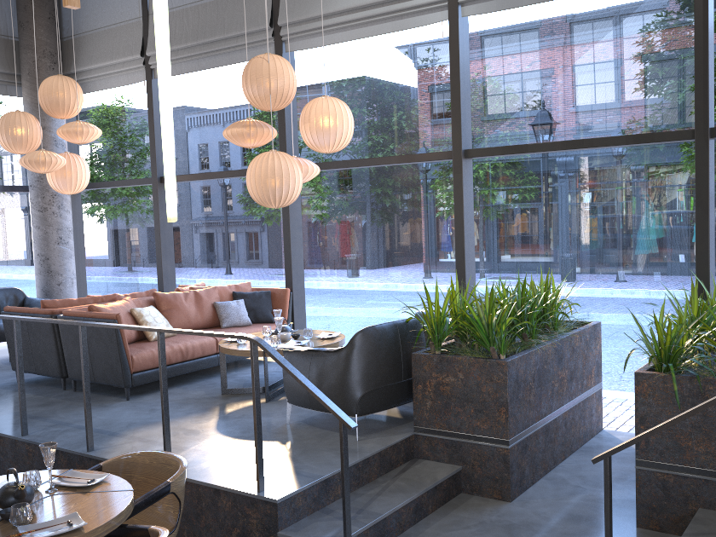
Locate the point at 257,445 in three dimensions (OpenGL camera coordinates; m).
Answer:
(-0.54, -0.95, -4.08)

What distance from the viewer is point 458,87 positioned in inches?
265

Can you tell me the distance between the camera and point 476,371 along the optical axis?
479cm

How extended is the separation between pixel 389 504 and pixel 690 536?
1594 mm

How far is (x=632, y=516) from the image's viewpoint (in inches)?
174

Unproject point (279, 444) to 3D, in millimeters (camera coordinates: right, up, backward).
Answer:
(-515, -1152, -4959)

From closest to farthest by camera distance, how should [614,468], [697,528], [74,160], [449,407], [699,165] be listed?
1. [697,528]
2. [449,407]
3. [614,468]
4. [699,165]
5. [74,160]

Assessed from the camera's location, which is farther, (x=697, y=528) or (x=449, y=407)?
(x=449, y=407)

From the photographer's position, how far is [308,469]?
175 inches

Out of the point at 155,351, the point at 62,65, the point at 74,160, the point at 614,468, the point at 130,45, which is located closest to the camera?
the point at 614,468

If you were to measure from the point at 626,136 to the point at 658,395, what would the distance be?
2563 mm

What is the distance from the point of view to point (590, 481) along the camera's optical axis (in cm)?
503

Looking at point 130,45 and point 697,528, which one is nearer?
point 697,528

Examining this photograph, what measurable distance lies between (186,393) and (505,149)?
11.4 ft

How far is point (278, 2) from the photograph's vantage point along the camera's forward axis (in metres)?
7.87

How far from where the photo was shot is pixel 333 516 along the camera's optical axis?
13.7 feet

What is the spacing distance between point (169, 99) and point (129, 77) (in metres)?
7.25

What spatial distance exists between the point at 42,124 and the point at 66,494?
7290mm

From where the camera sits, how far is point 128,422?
5685 millimetres

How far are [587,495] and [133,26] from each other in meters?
7.50

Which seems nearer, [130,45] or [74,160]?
[74,160]

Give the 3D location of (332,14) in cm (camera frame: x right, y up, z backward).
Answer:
(-24, 250, -744)

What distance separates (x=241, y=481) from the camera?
4.29 meters
